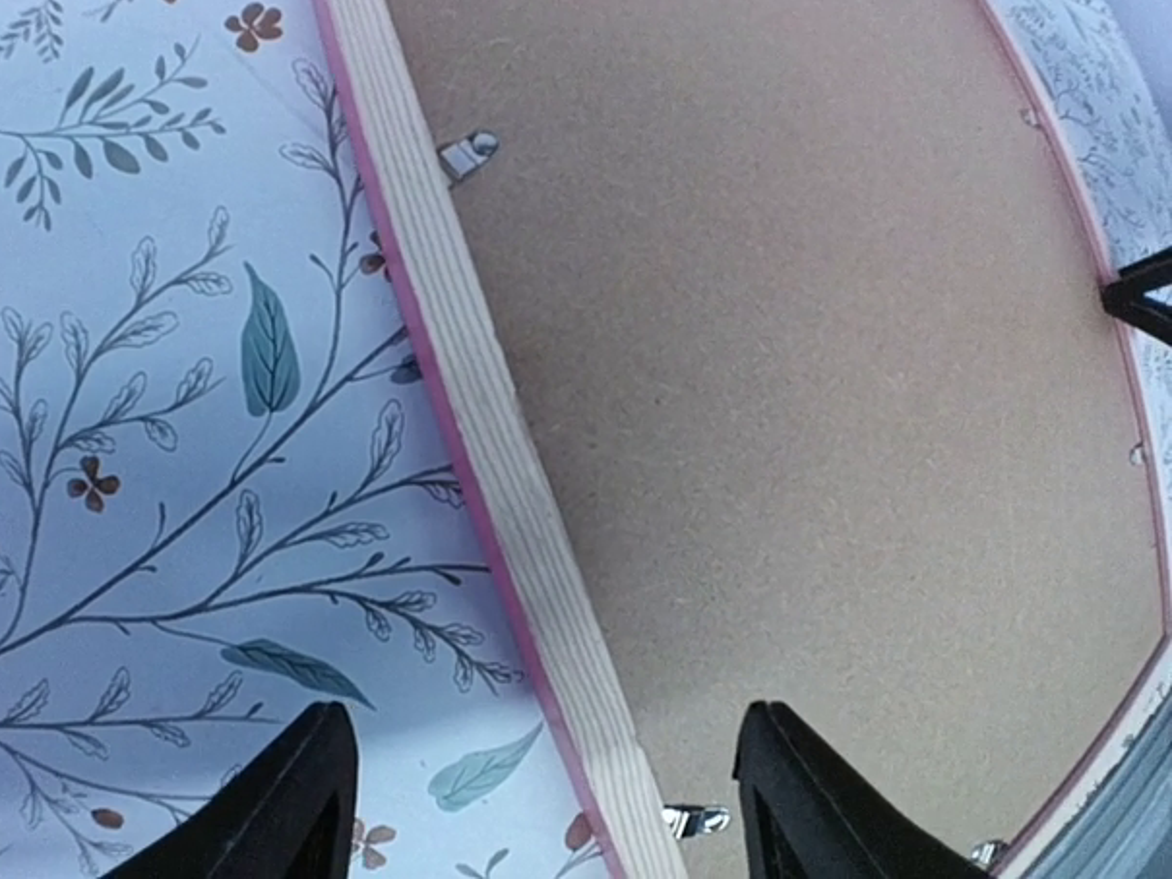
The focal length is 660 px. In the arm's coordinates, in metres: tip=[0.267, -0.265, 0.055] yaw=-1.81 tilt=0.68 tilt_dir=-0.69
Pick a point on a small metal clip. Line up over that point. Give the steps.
Small metal clip: at (463, 157)
Spot straight below the gripper: (474, 665)
Offset right in the picture: about -0.005 m
Offset up in the picture: about 0.123 m
Picture right, in the arm's axes = (cos(yaw), sin(yaw)) = (cos(-1.81), sin(-1.81)) = (-0.237, -0.972)
Picture up, in the arm's axes = (-sin(yaw), cos(yaw)) = (0.972, -0.237)
Move = offset right * picture right + offset up * picture up = -0.005 * (-0.237, -0.972) + 0.123 * (0.972, -0.237) = (0.121, -0.024) m
Goal = tip + move = (0.267, -0.265) + (0.121, -0.024) = (0.388, -0.289) m
Distance to move = sqrt(0.121^2 + (-0.024)^2) = 0.123 m
Lined up to begin with (within 0.02 m)? 0.123 >= 0.02, so no
